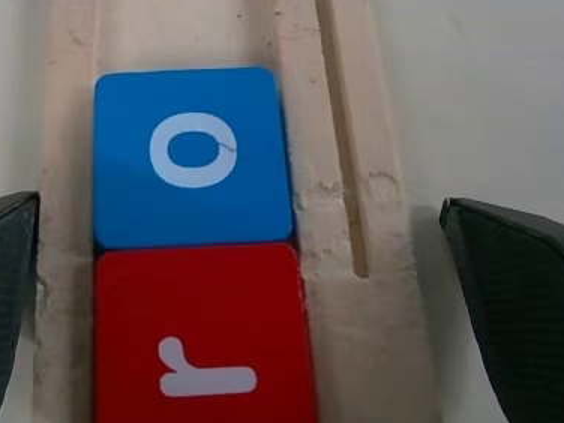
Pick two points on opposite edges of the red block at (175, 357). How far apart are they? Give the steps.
Physical span: about 3.1 cm
Opposite edges: (95, 361), (310, 351)
Span in pixels = sqrt((310 - 95)^2 + (361 - 351)^2) = 215 px
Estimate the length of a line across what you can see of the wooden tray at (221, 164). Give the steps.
Physical span: about 6.0 cm
Opposite edges: (44, 164), (396, 164)
Span in pixels = 396 - 44 = 352 px
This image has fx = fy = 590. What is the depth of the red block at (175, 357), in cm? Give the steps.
Depth = focal length * physical span / span in pixels = 590 * 3.1 / 215 = 8.5 cm
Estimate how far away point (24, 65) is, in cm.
11.6
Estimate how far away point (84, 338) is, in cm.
9.0
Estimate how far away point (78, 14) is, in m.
0.112
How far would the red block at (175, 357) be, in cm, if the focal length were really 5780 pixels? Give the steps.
Depth = focal length * physical span / span in pixels = 5780 * 3.1 / 215 = 83.3 cm
